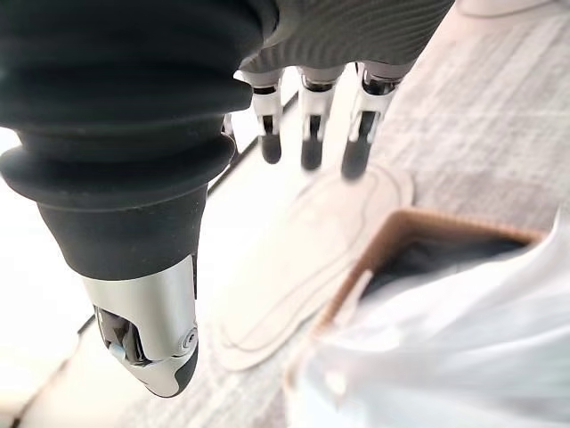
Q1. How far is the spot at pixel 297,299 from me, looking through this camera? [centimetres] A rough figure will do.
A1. 75 cm

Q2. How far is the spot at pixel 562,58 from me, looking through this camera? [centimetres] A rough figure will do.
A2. 65 cm

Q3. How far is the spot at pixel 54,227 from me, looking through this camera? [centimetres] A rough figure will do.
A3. 7 cm

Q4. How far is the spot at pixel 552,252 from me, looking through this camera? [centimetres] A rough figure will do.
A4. 26 cm

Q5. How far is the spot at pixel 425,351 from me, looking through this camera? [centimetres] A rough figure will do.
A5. 22 cm

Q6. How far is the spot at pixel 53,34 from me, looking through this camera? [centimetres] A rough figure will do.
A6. 4 cm

